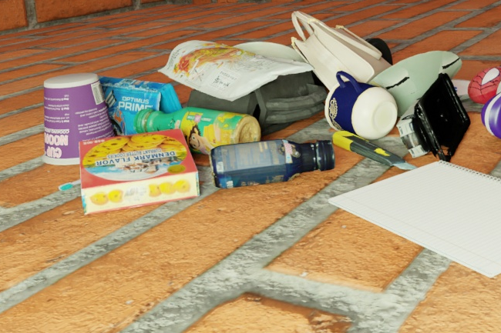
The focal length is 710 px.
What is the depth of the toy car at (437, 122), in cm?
101.9
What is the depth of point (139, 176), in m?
0.904
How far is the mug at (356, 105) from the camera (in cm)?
106.7
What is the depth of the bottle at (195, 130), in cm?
106.3
